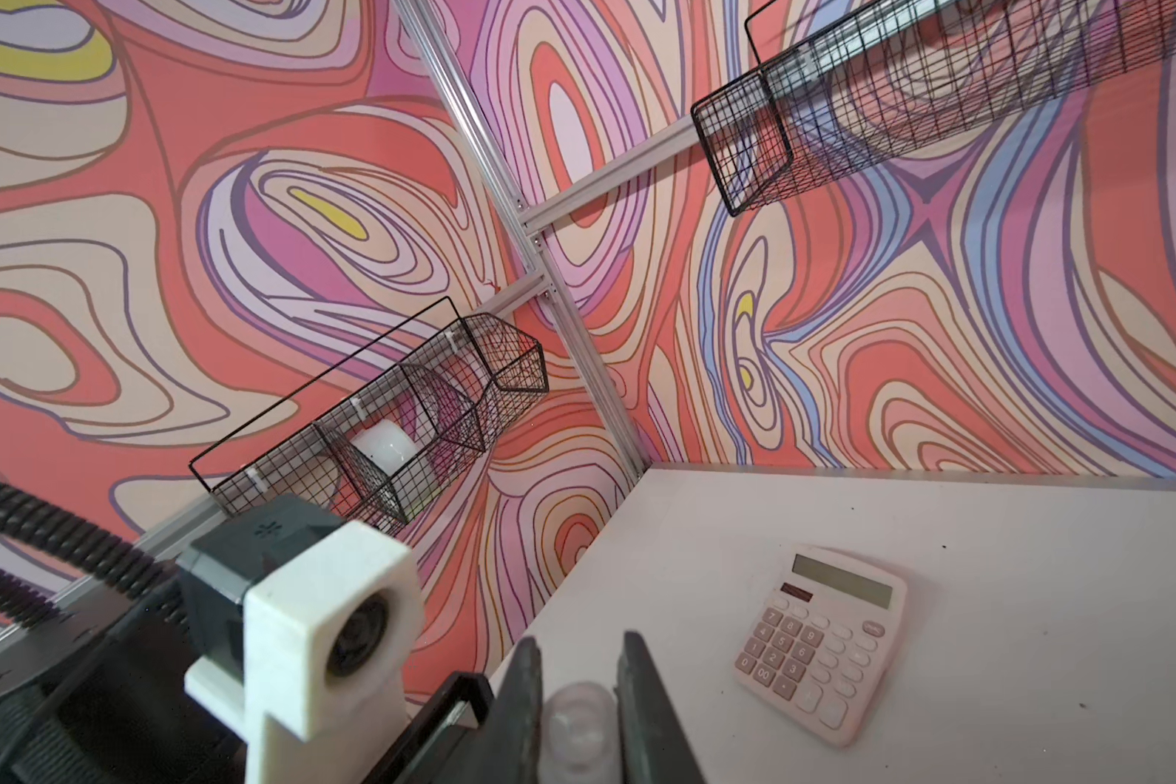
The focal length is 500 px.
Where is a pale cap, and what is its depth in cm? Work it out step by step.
Location: (576, 728)
Edges: (539, 755), (619, 751)
Size in pixels = √((619 - 539)² + (755 - 751)²) = 80 px
Physical size ≈ 1.1 cm
Depth = focal length × physical size / size in pixels = 500 × 1.1 / 80 = 6.9 cm
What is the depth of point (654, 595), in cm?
63.5
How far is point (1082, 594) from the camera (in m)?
0.404
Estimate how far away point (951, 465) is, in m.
0.590
